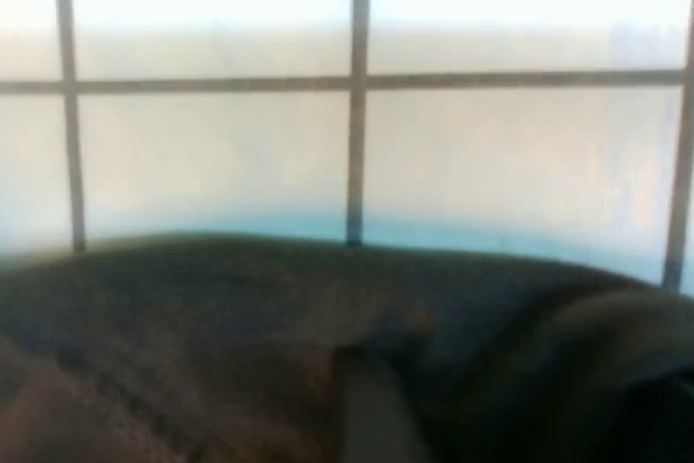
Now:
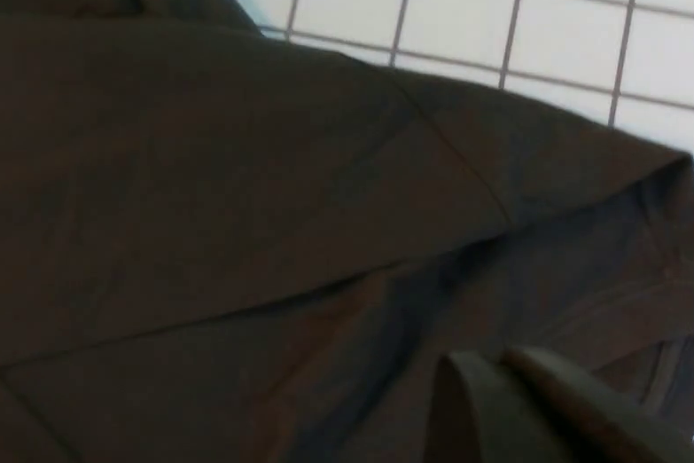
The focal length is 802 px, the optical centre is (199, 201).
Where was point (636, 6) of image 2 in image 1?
out of view
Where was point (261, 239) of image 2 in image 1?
out of view
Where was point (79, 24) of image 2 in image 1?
out of view
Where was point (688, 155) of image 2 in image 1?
out of view
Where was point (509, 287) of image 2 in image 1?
out of view
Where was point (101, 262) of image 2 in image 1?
out of view
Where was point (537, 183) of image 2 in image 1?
out of view
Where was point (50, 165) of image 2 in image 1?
out of view
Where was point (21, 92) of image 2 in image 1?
out of view
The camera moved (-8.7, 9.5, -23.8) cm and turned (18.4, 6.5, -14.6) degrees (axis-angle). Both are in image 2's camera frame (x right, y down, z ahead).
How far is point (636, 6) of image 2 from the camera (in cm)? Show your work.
In image 1: out of view, so can't triangulate
Depth by eye ≈ 34.4 cm
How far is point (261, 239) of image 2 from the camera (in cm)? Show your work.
In image 1: out of view, so can't triangulate
Depth by eye ≈ 34.6 cm
